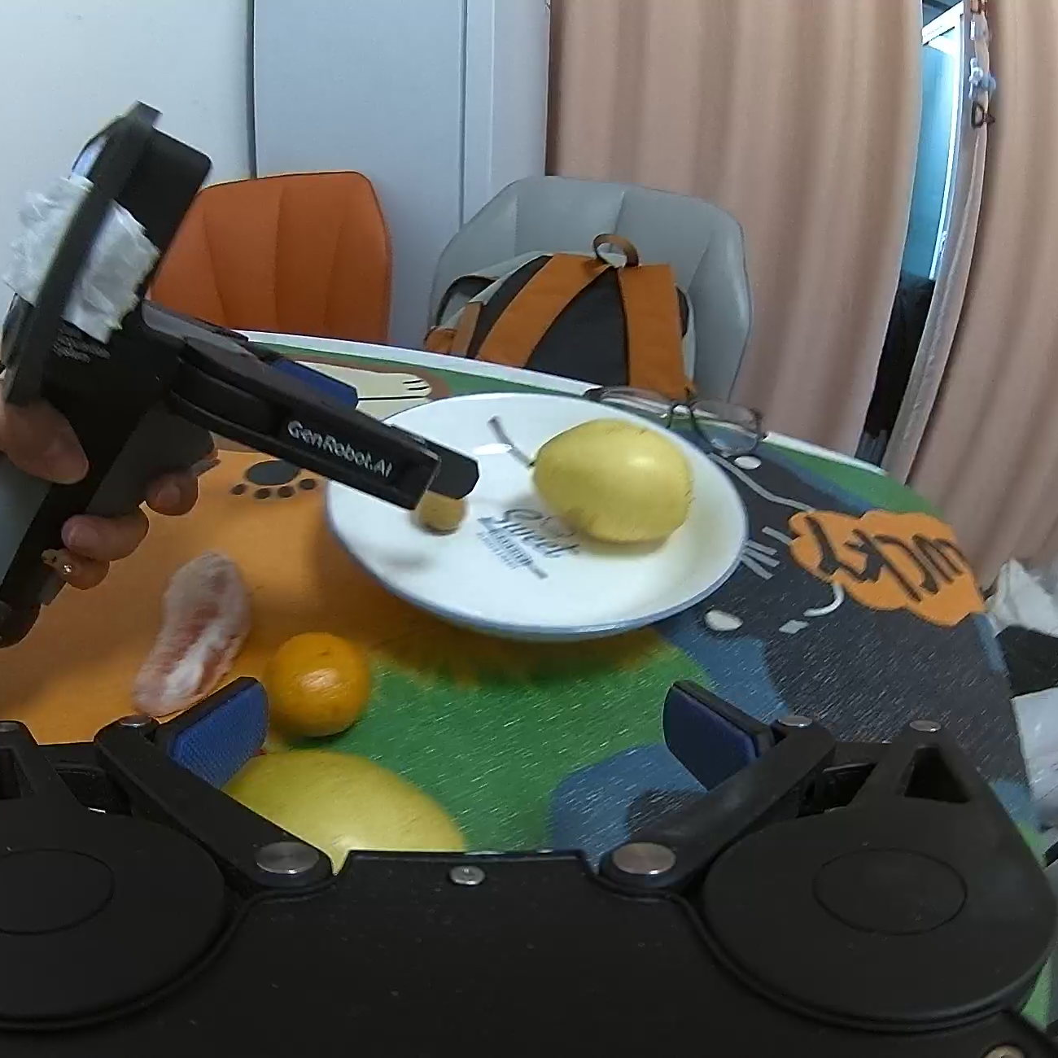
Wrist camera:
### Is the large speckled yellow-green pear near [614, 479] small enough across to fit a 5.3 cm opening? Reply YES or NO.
NO

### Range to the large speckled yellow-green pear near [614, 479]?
27 cm

